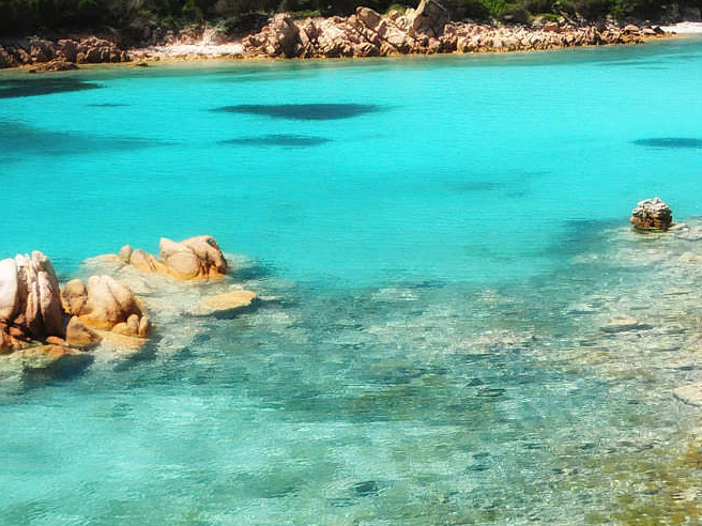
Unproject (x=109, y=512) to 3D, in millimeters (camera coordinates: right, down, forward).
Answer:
(-1687, 1758, 7976)

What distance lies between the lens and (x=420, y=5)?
45011 mm

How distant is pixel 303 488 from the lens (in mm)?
8106

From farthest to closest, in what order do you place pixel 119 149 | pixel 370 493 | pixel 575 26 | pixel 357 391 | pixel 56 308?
pixel 575 26 → pixel 119 149 → pixel 56 308 → pixel 357 391 → pixel 370 493

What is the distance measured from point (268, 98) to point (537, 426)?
24.9 m

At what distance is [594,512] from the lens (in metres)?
7.30

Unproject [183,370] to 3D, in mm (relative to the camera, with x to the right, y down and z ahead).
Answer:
(-1584, 1018, 10628)

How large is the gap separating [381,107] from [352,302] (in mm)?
18361

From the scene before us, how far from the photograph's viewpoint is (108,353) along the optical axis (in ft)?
36.8

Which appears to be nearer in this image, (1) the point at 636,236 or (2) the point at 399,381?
(2) the point at 399,381

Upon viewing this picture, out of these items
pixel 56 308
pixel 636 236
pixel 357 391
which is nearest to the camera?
pixel 357 391

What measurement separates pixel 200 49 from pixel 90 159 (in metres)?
22.1

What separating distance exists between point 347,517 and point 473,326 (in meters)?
4.25

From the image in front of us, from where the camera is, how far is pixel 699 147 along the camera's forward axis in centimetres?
2222

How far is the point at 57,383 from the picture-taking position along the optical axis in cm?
1055

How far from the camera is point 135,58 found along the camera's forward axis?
43.1m

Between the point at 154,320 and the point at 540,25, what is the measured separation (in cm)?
3937

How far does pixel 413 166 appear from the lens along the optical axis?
21759 mm

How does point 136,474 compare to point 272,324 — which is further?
point 272,324

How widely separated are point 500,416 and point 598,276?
4553 millimetres

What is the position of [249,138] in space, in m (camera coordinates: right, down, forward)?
(-2.37, -2.99, 25.70)

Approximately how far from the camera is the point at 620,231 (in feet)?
50.6

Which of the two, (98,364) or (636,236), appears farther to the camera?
(636,236)
